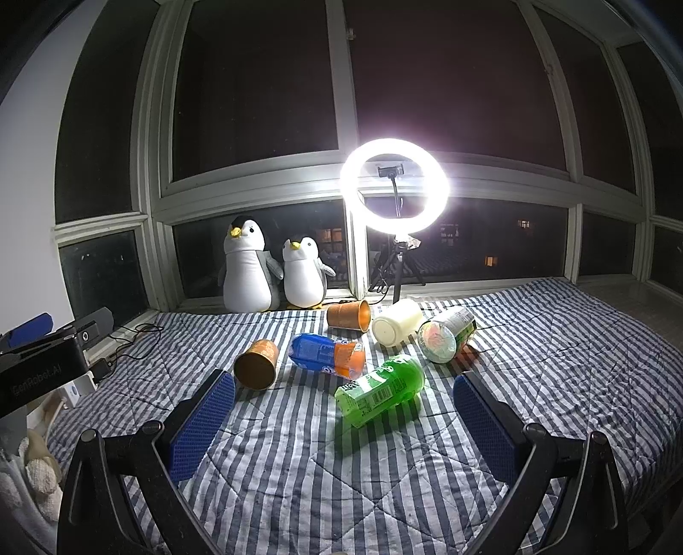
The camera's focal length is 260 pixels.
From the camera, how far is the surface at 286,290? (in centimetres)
78.1
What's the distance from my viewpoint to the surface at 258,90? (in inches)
25.4
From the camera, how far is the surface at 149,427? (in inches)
2.6
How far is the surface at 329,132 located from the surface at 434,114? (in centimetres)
34.9
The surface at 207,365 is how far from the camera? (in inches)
19.4
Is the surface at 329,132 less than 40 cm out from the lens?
No.
